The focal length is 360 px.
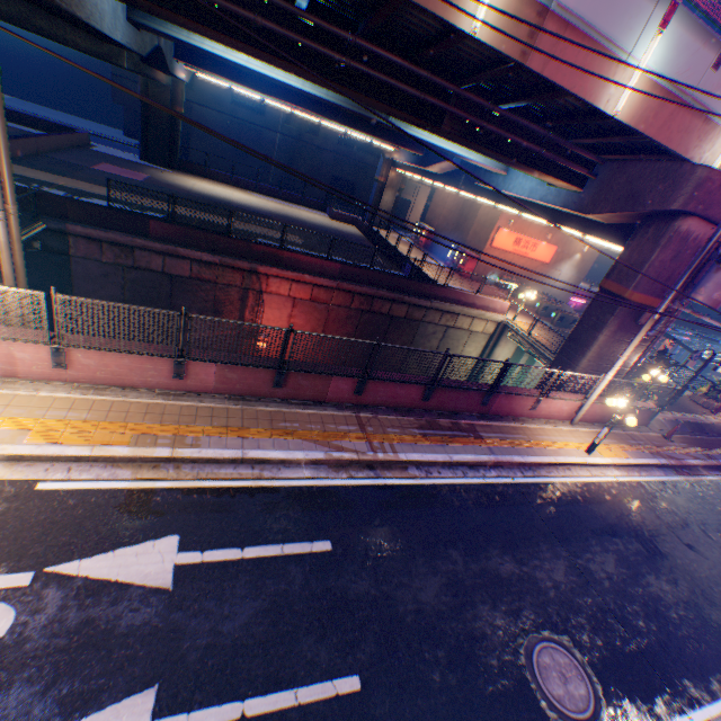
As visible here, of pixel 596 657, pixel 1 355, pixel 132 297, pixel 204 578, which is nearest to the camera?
pixel 204 578

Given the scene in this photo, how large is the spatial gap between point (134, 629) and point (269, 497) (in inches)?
114

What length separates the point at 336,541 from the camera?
707cm

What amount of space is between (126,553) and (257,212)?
90.5ft

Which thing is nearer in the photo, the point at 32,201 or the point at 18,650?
the point at 18,650

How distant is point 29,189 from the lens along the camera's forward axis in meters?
13.8

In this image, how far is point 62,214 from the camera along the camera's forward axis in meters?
15.1

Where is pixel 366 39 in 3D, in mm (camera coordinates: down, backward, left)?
(-9453, -10633, -183)

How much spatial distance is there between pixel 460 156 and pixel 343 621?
20233 millimetres

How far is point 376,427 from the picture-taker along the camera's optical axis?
400 inches

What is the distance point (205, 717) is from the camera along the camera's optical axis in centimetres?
450

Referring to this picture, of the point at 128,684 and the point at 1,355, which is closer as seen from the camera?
the point at 128,684

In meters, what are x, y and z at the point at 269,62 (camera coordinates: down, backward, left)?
(-9.36, -11.33, 2.85)

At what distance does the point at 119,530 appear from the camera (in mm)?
6035

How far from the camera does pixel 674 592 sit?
340 inches

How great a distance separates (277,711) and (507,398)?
34.2ft

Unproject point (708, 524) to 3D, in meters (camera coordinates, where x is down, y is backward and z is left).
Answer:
(5.23, -11.51, -11.09)

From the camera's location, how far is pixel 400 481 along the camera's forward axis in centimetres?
896

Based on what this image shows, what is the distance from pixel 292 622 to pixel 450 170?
29.2 m

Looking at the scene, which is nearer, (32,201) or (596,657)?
(596,657)

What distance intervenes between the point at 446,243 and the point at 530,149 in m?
22.7

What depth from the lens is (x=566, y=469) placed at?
11672 mm

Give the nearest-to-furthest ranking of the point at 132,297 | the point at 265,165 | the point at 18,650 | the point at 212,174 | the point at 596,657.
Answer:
the point at 18,650 → the point at 596,657 → the point at 132,297 → the point at 212,174 → the point at 265,165
